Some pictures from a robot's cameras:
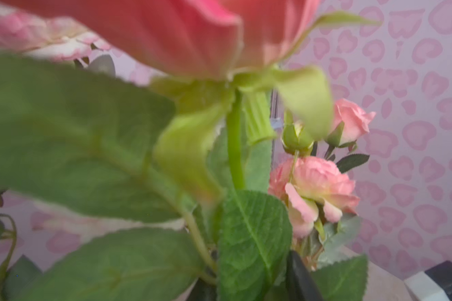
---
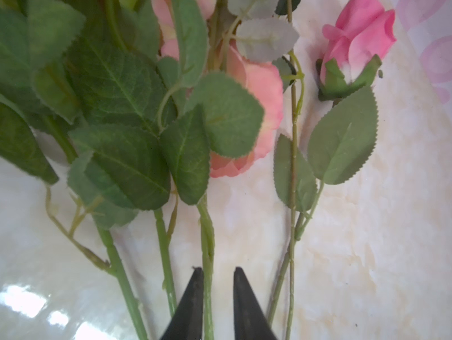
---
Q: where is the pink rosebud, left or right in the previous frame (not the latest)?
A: Right.
